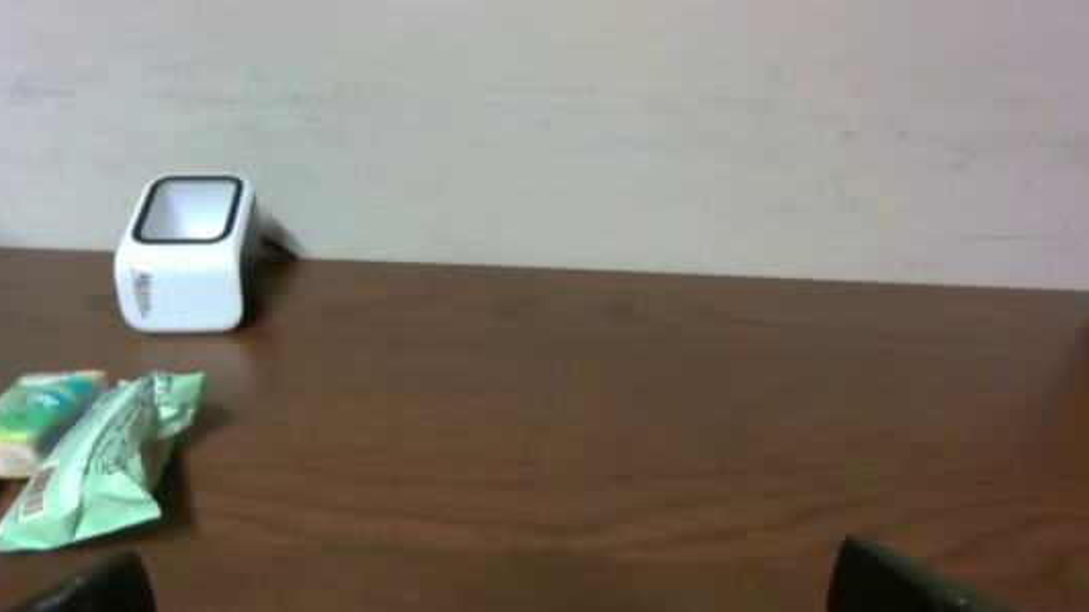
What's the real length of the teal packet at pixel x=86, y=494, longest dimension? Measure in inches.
4.1 inches
